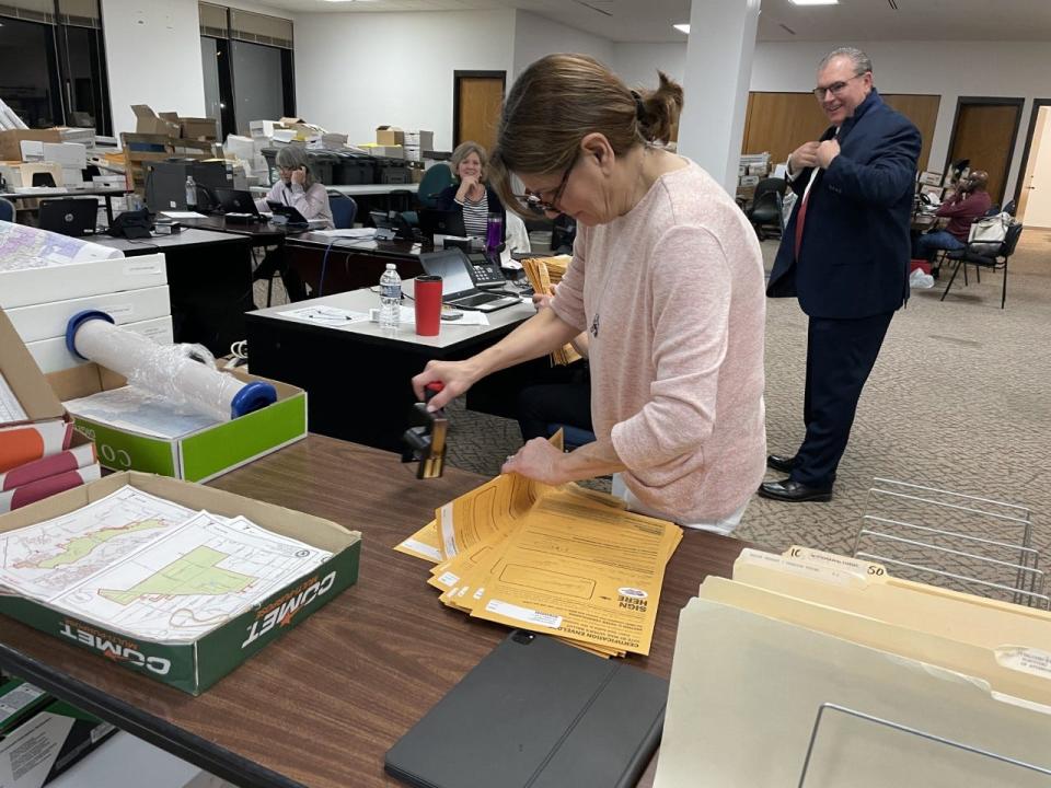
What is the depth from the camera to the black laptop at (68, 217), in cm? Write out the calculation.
Edges: (37, 217), (97, 217)
Actual size across the line of sight ≈ 30.0 cm
Apparent size = 97 - 37 = 60 px
Focal length ≈ 760 px
Distance from the camera = focal length * actual size / apparent size = 760 * 30.0 / 60 = 380.0 cm
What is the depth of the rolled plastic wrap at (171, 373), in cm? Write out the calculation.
Edges: (66, 325), (276, 401)
Actual size across the line of sight ≈ 40.6 cm
Apparent size = sqrt((276 - 66)^2 + (401 - 325)^2) = 223 px
Distance from the camera = focal length * actual size / apparent size = 760 * 40.6 / 223 = 138.4 cm
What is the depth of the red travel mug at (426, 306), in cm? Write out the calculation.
Edges: (428, 275), (428, 337)
Actual size across the line of sight ≈ 20.3 cm
Apparent size = 337 - 275 = 62 px
Distance from the camera = focal length * actual size / apparent size = 760 * 20.3 / 62 = 248.8 cm
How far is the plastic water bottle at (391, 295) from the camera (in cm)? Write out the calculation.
Edges: (391, 263), (390, 328)
Actual size across the line of sight ≈ 21.9 cm
Apparent size = sqrt((391 - 390)^2 + (328 - 263)^2) = 65 px
Distance from the camera = focal length * actual size / apparent size = 760 * 21.9 / 65 = 256.1 cm
